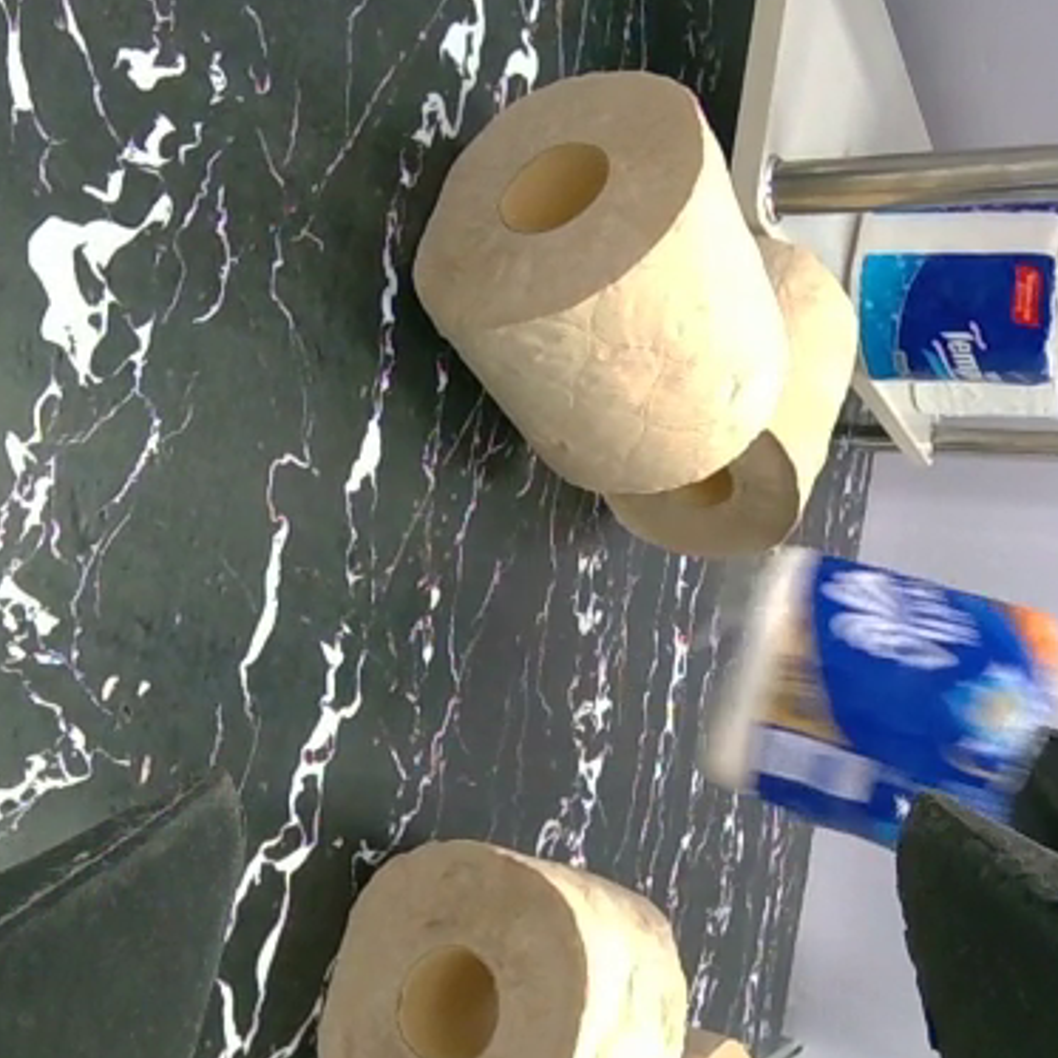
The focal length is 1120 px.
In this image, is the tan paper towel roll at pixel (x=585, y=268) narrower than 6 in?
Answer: Yes
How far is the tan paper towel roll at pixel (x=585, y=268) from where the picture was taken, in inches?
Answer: The tan paper towel roll at pixel (x=585, y=268) sits about 14.0 in away.
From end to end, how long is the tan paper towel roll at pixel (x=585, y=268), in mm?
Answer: My estimate is 150 mm.
